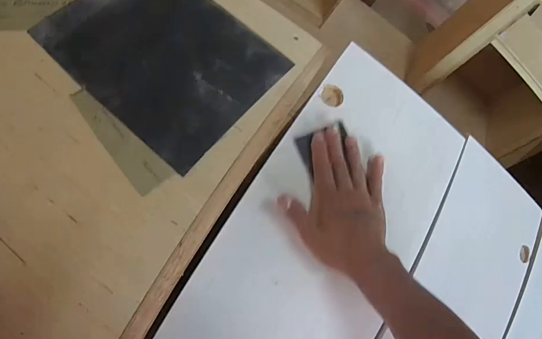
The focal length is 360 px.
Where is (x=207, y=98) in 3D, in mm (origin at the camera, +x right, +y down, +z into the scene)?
(-71, -80, 393)

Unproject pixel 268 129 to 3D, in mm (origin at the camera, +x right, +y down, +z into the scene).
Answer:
(-4, -47, 414)

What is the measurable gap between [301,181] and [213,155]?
11.9 cm

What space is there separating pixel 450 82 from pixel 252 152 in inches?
94.15

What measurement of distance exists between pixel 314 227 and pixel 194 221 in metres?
0.14

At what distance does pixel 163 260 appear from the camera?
30.9 cm

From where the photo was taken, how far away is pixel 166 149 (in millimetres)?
355

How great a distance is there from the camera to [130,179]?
12.83 inches

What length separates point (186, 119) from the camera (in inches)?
14.71

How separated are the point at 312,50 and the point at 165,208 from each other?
12.02 inches

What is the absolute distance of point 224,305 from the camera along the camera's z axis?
369 mm

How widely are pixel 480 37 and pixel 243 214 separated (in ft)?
5.57

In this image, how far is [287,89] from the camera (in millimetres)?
448

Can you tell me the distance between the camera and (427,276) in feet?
1.50

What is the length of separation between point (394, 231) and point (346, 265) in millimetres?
112

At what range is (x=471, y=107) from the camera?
2150 mm

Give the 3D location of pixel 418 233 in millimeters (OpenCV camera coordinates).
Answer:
(207, 88, 468)

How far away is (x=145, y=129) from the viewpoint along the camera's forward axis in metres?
0.35
